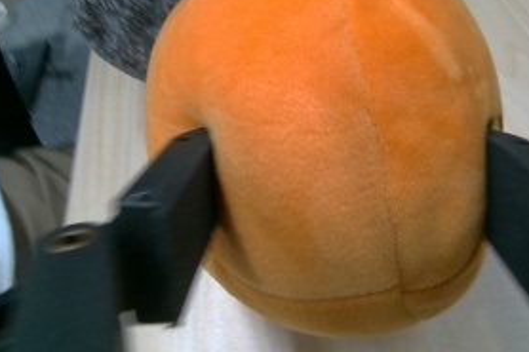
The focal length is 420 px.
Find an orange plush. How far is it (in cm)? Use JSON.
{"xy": [322, 59], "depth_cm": 7.9}
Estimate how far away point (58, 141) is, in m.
1.08
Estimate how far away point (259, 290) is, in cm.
8.7
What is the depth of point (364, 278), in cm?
8.1
